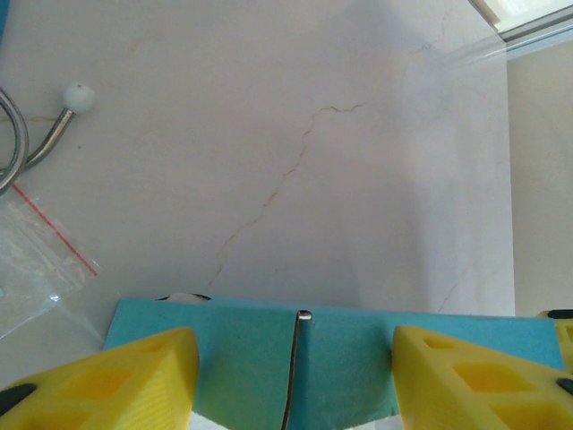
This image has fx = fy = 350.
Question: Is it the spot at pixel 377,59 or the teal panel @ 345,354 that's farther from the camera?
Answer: the spot at pixel 377,59

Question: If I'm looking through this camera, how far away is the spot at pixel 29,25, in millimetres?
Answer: 151 millimetres

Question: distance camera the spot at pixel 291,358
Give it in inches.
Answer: 3.1 inches

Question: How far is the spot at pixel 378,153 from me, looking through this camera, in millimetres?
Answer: 322 millimetres

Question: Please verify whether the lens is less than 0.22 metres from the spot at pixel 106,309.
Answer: yes

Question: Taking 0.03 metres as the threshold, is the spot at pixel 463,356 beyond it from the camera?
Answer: yes

